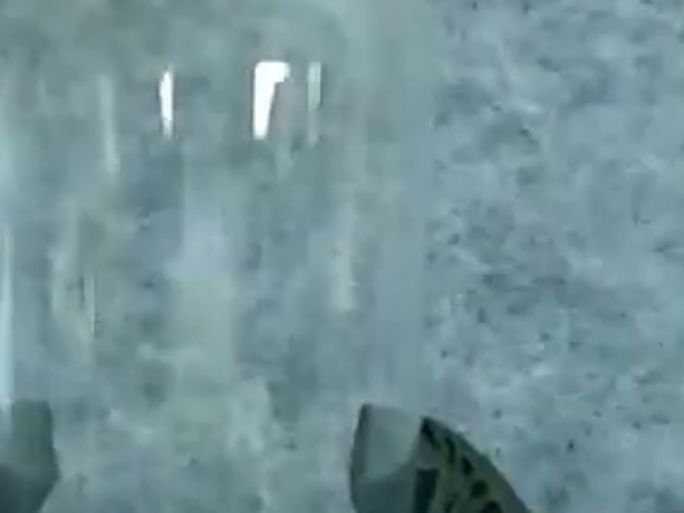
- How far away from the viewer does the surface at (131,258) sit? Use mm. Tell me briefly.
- The surface at (131,258) appears at a camera distance of 124 millimeters.
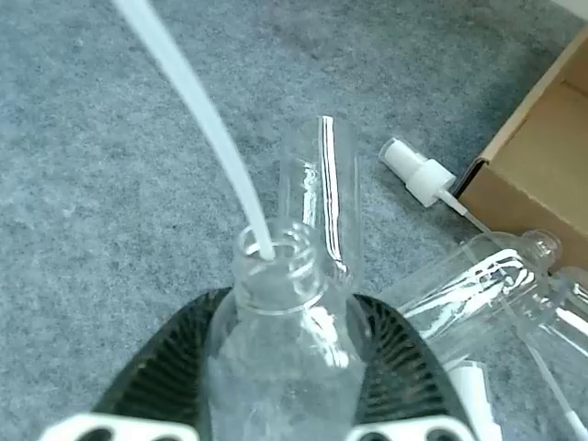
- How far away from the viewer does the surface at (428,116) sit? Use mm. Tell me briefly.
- The surface at (428,116) appears at a camera distance of 273 millimeters.
